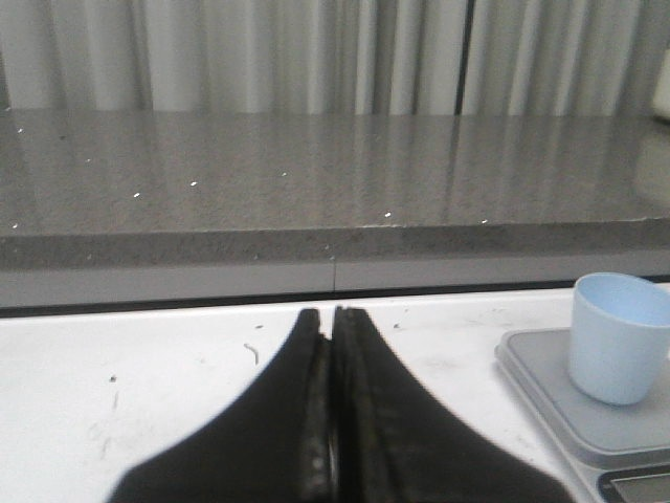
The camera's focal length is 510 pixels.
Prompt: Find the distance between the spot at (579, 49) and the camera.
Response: Around 117.2cm.

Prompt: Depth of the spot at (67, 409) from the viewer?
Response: Around 42.9cm.

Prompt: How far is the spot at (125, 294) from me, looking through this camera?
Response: Around 55.9cm.

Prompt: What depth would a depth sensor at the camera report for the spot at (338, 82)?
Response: Around 115.8cm.

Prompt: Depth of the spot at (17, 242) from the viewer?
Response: Around 51.3cm.

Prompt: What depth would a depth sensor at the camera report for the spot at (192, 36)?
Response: Around 106.6cm.

